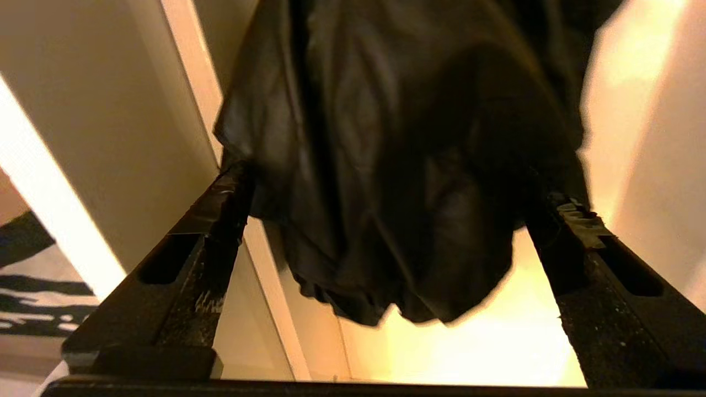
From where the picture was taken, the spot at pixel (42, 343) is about 103.6 cm away.
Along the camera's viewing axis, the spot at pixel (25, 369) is 106.1 cm out.
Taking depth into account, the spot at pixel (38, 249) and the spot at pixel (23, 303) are 26.7 cm apart.
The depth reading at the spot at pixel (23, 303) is 93.9 cm.
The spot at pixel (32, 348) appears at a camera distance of 106.0 cm.
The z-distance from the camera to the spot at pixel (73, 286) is 85.8 cm.
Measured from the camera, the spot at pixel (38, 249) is 80.1 cm away.
